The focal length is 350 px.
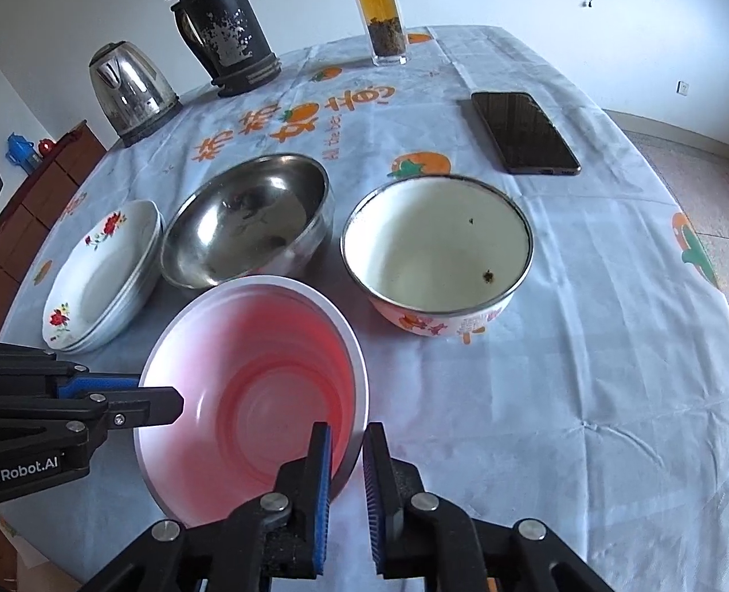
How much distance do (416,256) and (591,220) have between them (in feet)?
0.490

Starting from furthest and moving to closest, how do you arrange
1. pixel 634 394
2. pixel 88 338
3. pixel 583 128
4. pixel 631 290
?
pixel 583 128 > pixel 88 338 > pixel 631 290 > pixel 634 394

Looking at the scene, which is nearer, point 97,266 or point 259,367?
point 259,367

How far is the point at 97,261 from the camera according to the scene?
31.6 centimetres

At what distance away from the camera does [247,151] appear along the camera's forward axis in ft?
1.306

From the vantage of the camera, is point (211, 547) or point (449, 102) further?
point (449, 102)

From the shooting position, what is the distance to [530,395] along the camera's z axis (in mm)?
176

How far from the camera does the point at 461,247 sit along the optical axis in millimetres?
237

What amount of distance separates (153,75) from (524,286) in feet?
2.642

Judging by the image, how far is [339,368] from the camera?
149 mm

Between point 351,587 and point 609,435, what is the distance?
0.538 feet

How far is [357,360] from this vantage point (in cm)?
12.7

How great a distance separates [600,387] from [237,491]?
0.210 m

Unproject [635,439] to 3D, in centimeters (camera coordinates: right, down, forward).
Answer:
(15.9, 7.5, 14.5)

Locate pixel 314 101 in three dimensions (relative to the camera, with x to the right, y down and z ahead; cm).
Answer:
(-6.4, -27.6, 44.0)

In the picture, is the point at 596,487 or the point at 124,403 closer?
the point at 124,403

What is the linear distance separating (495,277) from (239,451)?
0.187m

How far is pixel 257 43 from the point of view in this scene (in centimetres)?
50.1

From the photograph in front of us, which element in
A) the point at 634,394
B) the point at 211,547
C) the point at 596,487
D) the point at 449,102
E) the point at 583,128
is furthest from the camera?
the point at 449,102

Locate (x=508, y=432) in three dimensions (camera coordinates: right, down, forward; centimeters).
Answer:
(7.9, 7.0, 16.7)

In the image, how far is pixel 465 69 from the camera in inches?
16.93

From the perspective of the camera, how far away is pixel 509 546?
0.060 m

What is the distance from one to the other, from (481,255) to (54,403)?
0.246 metres
